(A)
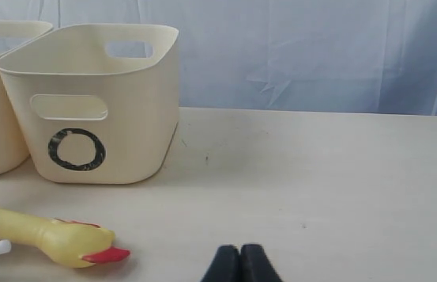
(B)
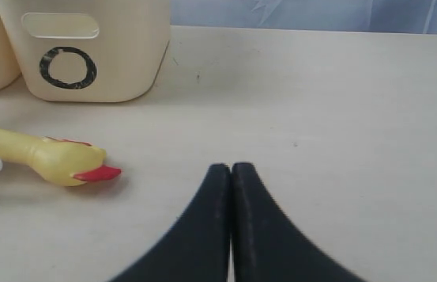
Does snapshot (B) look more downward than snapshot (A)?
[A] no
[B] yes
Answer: B
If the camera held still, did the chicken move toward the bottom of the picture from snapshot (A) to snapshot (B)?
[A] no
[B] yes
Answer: A
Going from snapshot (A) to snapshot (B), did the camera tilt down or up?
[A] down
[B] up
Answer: A
